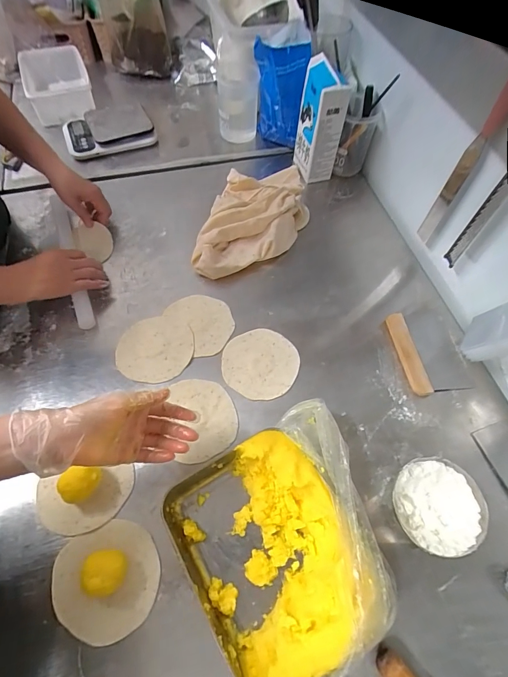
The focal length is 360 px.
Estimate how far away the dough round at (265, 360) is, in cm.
60.4
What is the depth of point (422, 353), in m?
0.612
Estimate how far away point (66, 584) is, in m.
0.411
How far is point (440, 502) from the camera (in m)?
0.455
